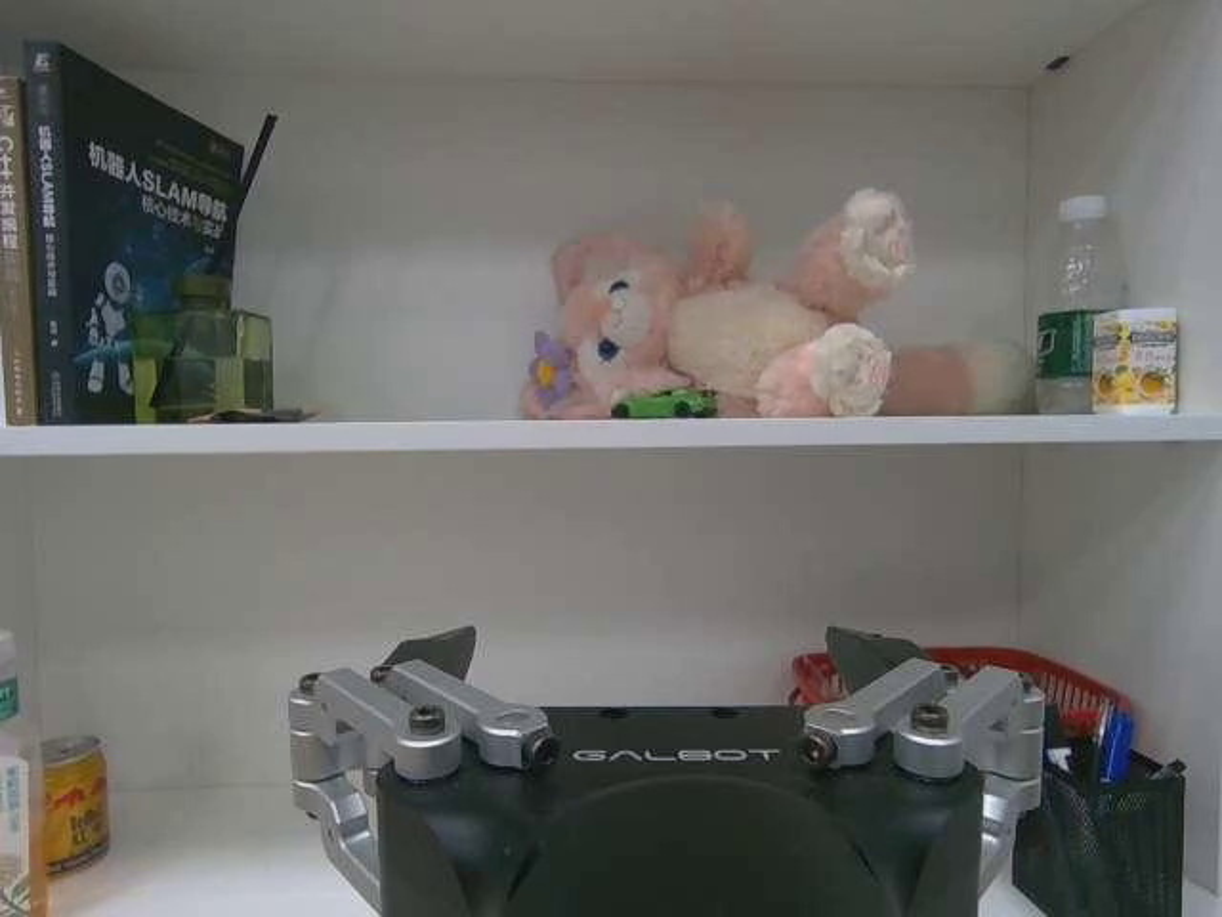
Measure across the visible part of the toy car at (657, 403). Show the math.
True size ~ 7.7 cm
Edges: (615, 405), (716, 402)
Apparent size = sqrt((716 - 615)**2 + (405 - 402)**2) = 101 px
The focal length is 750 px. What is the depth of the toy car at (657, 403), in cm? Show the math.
Depth = focal length * true size / apparent size = 750 * 7.7 / 101 = 57.2 cm
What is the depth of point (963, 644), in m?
0.761
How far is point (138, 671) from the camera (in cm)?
70.8
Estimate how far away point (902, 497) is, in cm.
74.8
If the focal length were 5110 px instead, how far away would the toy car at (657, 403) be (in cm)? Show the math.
Depth = focal length * true size / apparent size = 5110 * 7.7 / 101 = 389.6 cm
